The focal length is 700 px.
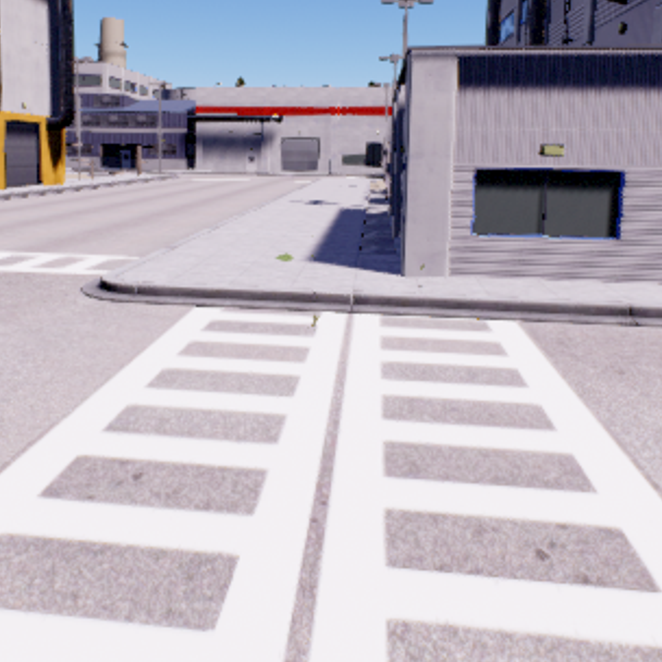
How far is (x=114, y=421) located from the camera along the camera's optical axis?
768 cm

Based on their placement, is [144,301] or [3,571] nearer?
[3,571]

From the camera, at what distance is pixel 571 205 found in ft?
50.1

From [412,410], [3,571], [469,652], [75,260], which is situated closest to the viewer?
[469,652]

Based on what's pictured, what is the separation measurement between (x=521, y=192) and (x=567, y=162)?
1116 mm

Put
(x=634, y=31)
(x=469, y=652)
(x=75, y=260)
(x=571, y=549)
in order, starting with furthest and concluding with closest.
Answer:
(x=634, y=31), (x=75, y=260), (x=571, y=549), (x=469, y=652)

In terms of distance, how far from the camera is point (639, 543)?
586 cm

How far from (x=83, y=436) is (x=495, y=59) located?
11633 millimetres

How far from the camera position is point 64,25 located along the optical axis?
45.5 metres

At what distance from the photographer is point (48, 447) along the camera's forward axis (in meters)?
6.97

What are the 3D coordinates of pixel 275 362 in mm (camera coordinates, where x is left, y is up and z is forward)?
(815, -377, 9956)

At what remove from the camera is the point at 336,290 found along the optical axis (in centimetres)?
1359

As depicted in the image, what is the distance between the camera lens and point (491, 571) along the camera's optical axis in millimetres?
5382

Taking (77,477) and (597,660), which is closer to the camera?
(597,660)

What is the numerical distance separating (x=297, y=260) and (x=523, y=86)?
6612 millimetres

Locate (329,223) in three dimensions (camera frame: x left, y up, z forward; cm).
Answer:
(10, 426, 2634)

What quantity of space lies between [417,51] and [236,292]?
252 inches

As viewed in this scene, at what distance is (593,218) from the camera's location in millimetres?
15305

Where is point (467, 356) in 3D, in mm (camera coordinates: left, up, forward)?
(-1968, -283, 10628)

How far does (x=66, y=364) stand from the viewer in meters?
9.49

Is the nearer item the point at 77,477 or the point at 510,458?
the point at 77,477

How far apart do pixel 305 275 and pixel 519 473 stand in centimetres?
901

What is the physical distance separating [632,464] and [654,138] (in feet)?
32.6
